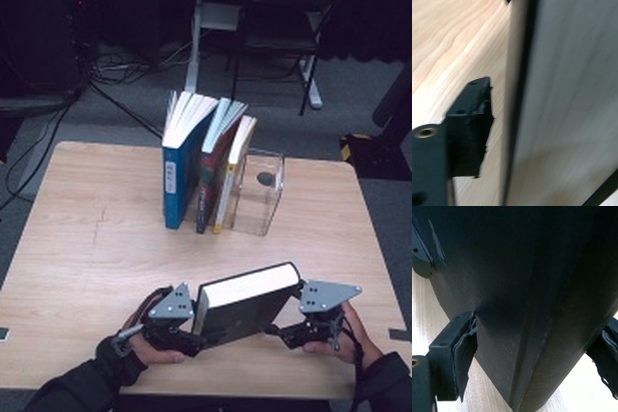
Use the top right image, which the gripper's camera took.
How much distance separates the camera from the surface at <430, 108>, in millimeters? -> 191 mm
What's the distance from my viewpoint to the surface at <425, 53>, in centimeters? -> 24.3 cm
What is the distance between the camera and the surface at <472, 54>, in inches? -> 9.8 in
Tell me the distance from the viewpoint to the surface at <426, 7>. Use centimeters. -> 31.7 cm
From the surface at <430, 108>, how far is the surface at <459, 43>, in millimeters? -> 103 mm
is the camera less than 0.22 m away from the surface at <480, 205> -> Yes
